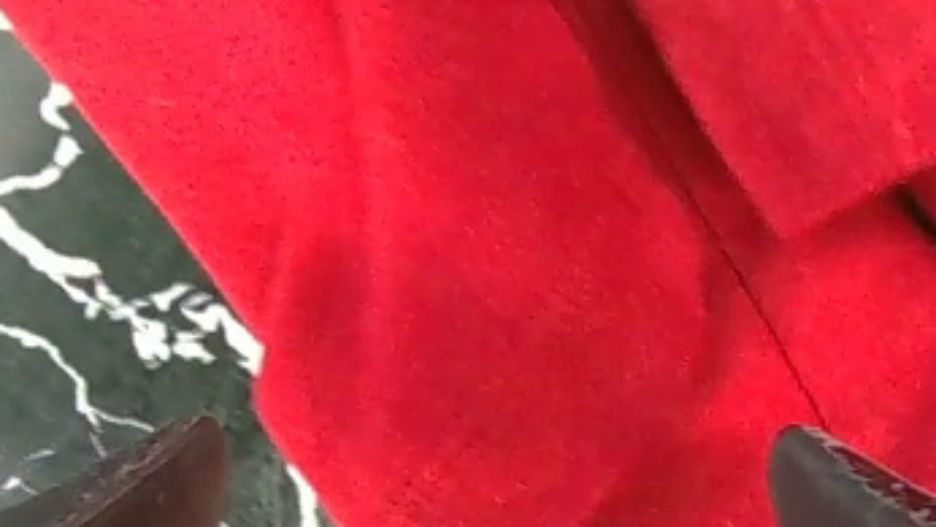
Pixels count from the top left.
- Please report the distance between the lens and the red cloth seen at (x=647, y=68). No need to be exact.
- 6in.
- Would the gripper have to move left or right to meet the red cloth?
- Right.
